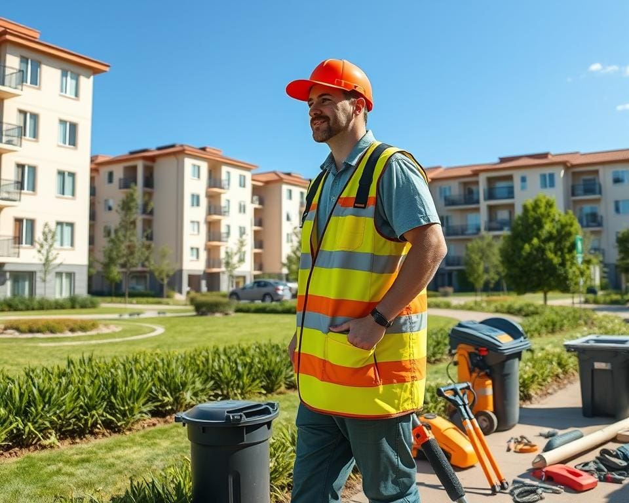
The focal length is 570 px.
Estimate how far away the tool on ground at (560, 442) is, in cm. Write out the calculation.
Edge pixels: (542, 449), (583, 433)
Actual span: about 39.6 cm
Apparent span = sqrt((583 - 542)^2 + (449 - 433)^2) = 44 px
Depth = focal length * actual span / apparent span = 570 * 39.6 / 44 = 513.0 cm
